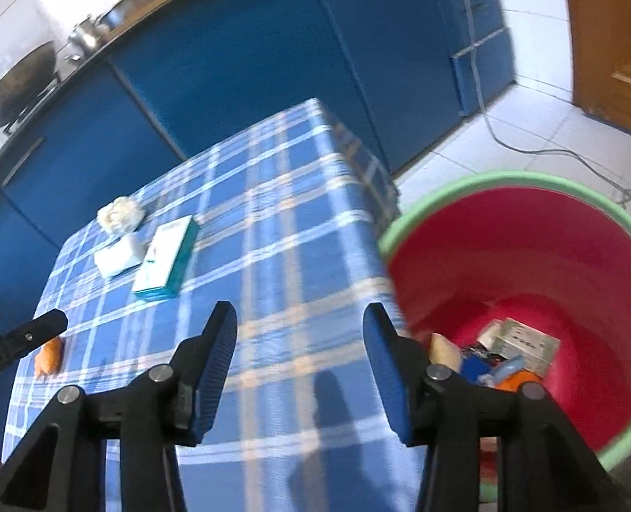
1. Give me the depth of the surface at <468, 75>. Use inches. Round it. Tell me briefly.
Depth: 36 inches.
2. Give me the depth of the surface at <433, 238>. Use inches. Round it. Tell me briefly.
Depth: 11 inches.
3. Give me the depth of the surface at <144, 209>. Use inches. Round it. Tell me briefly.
Depth: 17 inches.
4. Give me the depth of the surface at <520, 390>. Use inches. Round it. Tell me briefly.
Depth: 3 inches.
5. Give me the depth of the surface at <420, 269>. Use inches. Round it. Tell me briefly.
Depth: 11 inches.
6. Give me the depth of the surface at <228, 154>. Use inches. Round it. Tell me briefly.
Depth: 16 inches.
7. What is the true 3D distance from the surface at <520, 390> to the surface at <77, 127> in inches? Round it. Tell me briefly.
Just about 29 inches.
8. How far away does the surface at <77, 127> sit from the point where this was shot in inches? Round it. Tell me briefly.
The depth is 20 inches.
